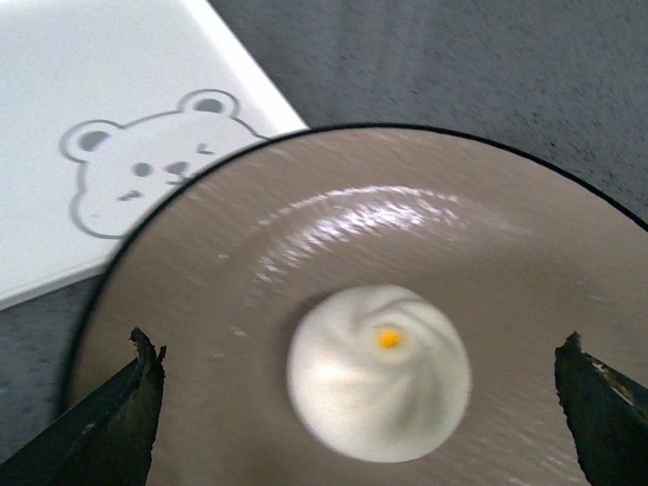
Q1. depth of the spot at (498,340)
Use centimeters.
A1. About 18.4 cm from the camera.

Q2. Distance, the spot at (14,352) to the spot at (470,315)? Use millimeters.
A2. 188 mm or so.

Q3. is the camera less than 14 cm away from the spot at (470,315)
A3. No.

